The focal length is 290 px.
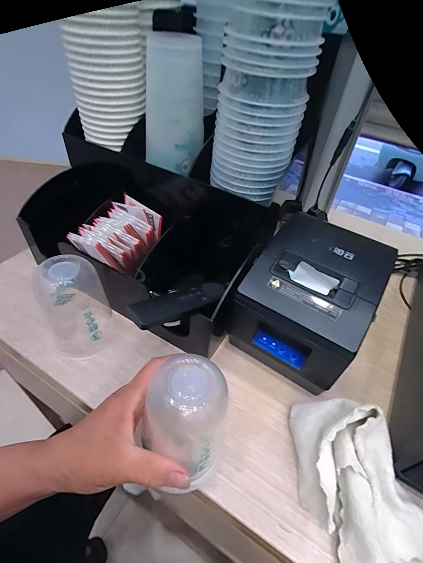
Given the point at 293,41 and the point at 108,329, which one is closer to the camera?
the point at 293,41

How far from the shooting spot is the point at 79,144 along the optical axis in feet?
1.325

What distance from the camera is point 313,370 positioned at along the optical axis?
0.299 meters

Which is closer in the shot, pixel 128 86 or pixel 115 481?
pixel 115 481

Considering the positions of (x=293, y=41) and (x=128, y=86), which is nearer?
(x=293, y=41)

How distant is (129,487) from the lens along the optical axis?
0.645 meters

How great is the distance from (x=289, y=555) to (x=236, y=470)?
0.072m

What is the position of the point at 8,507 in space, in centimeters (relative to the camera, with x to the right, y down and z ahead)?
(-16.9, 18.8, 24.4)

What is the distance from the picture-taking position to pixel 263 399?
33.7 cm

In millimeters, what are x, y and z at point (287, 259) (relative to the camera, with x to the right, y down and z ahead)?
(82, -24, 317)

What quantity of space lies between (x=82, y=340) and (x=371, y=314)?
1.081 ft

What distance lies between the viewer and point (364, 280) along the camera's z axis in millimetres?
296

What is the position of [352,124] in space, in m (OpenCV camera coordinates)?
(0.190, -0.212, 0.395)

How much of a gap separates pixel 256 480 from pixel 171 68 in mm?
423

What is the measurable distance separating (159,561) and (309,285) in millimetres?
1079

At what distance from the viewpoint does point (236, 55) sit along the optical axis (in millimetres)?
249

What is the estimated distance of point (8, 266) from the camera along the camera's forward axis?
0.450 meters

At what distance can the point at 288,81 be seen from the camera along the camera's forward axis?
25.8cm

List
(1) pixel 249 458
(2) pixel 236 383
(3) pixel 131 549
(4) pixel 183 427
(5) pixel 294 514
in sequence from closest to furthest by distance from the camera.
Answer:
1. (4) pixel 183 427
2. (5) pixel 294 514
3. (1) pixel 249 458
4. (2) pixel 236 383
5. (3) pixel 131 549

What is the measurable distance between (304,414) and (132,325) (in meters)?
0.235

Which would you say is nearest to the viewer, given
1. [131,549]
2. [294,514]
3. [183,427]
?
[183,427]

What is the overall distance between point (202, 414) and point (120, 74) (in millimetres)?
364

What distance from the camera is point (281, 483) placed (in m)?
0.280
